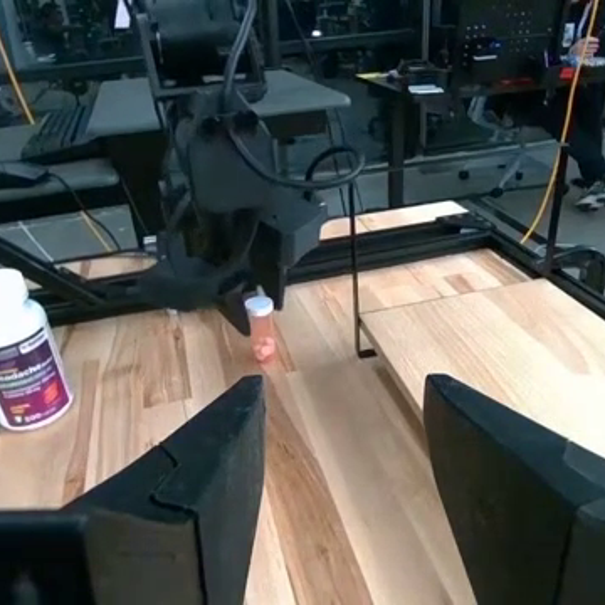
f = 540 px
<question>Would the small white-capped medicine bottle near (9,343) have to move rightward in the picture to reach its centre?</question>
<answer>yes</answer>
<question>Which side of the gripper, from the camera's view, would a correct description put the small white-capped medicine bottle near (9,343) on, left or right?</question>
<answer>left</answer>
